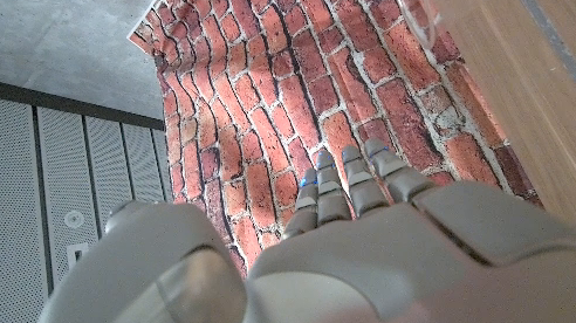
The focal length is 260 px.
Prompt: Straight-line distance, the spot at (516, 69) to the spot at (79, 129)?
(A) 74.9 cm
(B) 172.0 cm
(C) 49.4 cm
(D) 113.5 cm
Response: (B) 172.0 cm

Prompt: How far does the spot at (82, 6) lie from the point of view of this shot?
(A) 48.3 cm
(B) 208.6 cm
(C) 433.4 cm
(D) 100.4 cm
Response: (D) 100.4 cm

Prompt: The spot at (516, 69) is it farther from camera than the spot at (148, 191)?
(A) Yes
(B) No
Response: (B) No

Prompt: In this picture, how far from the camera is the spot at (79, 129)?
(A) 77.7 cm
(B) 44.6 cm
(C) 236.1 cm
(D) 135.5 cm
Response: (D) 135.5 cm

